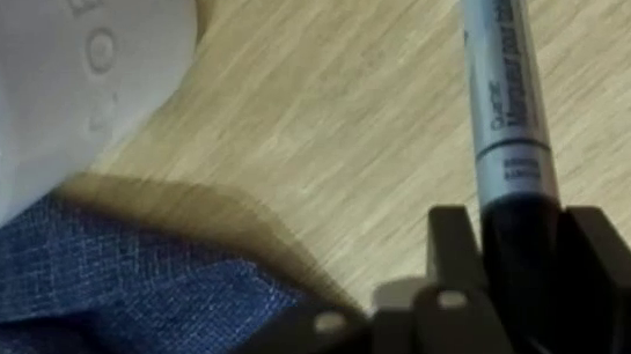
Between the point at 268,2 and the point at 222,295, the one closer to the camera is the point at 268,2.
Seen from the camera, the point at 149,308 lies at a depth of 350 mm.
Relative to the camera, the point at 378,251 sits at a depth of 316 mm.
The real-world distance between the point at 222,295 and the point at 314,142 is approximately 76 mm.
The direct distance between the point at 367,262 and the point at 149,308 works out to 95 mm.
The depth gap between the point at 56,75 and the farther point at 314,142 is 98 mm.
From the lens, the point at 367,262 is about 318 mm away.
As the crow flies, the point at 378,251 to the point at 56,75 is 147 mm.
